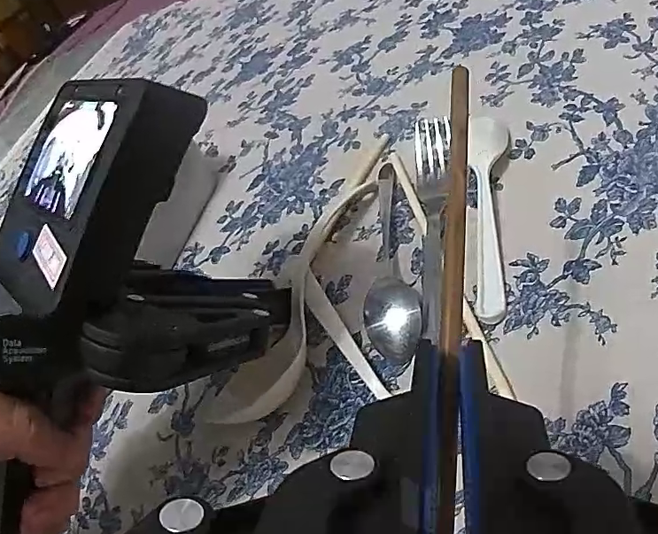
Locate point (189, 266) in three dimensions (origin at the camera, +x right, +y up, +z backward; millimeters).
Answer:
(-97, 0, -370)

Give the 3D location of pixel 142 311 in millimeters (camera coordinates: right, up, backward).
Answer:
(-65, -16, -181)

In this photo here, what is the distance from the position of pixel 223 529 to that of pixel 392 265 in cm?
22.9

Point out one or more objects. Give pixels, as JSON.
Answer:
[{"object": "dark chopstick", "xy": [452, 230]}]

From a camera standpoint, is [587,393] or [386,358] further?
[386,358]

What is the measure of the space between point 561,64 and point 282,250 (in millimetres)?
232

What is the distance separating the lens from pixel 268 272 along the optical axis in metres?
0.33

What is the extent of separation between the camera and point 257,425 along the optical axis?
27.0cm

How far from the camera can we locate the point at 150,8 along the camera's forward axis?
135.7cm

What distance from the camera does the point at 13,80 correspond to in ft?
5.12

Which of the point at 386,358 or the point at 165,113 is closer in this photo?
the point at 165,113

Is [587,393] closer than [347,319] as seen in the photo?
Yes

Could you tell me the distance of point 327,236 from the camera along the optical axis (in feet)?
1.07

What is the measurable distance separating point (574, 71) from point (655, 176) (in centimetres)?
11.7

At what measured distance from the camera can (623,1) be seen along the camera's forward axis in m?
0.36

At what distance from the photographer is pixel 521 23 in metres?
0.39

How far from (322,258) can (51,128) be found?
17.1 centimetres

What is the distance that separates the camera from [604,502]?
66 mm
